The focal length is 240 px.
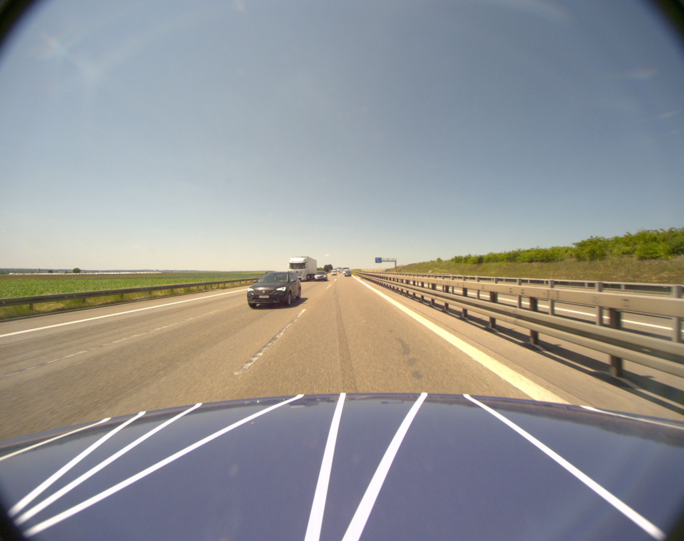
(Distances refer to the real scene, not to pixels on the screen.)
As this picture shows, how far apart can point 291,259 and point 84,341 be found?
31.0m

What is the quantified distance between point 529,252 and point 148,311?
56.7 m

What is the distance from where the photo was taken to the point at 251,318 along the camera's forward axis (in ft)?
29.1

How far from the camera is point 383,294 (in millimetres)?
15939

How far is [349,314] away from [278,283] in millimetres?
5706

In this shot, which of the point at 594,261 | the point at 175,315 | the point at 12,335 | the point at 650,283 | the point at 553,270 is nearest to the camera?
the point at 12,335

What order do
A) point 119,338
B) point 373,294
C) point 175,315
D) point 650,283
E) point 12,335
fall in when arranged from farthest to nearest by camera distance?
1. point 650,283
2. point 373,294
3. point 175,315
4. point 12,335
5. point 119,338

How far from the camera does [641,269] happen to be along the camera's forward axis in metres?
24.3

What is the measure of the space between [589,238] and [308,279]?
133ft

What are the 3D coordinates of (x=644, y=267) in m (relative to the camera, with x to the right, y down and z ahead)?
(30.57, -0.57, 24.36)

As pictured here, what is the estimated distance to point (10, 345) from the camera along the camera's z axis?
242 inches

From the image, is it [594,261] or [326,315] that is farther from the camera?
[594,261]

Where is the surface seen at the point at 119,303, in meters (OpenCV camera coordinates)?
(-12.31, 1.65, 13.18)

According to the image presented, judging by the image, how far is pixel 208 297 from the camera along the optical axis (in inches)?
678

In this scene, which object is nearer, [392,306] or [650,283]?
[392,306]

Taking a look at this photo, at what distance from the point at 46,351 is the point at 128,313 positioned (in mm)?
5935

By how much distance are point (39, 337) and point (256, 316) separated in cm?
585

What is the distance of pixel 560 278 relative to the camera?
31.2m

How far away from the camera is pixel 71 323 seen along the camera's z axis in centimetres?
881

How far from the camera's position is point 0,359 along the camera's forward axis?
5.05m

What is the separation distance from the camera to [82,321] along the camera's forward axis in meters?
9.17

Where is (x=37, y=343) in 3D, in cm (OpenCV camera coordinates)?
(-799, 182, 627)

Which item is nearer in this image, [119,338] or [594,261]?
[119,338]
